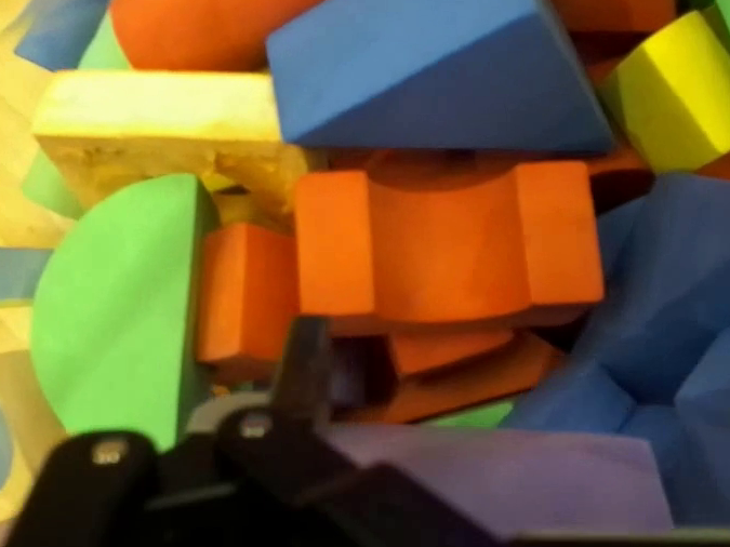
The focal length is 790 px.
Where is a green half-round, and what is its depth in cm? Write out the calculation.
Location: (118, 305)
Opposite edges: (34, 298), (193, 313)
Apparent span = sqrt((193 - 34)^2 + (313 - 298)^2) = 160 px
True span ≈ 4.3 cm
Depth = focal length * true span / apparent span = 790 * 4.3 / 160 = 21.2 cm
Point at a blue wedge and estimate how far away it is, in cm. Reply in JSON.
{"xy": [435, 44], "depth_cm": 18.7}
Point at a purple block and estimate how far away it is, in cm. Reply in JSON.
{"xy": [511, 478], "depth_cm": 15.6}
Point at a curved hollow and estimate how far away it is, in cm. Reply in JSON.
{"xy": [447, 243], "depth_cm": 20.8}
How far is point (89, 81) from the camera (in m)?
0.210
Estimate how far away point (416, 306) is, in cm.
20.3
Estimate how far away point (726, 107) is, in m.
0.209
